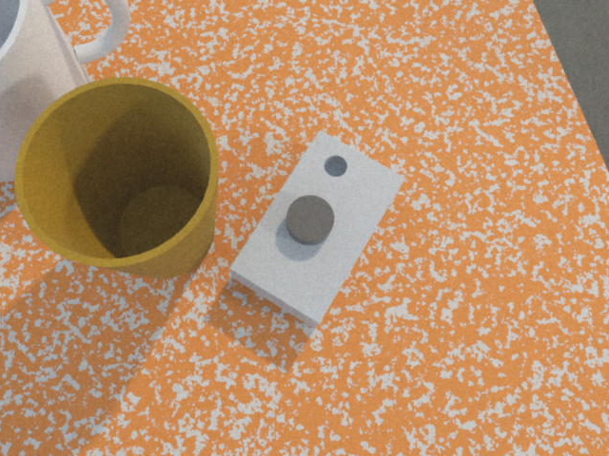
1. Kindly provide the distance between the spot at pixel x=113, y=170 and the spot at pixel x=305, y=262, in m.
0.106
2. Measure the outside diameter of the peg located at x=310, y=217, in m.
0.023
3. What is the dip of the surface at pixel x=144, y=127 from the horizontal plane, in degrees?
82
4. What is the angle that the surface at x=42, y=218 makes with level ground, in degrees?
82
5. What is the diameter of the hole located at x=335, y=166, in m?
0.012
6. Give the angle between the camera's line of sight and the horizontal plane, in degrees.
74
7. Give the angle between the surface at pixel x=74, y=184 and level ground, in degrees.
82
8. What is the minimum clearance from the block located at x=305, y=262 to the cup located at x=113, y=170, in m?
0.016
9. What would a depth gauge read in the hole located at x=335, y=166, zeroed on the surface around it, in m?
0.010
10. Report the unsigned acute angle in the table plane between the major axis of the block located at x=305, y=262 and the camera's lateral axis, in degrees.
59
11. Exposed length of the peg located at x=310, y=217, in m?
0.009
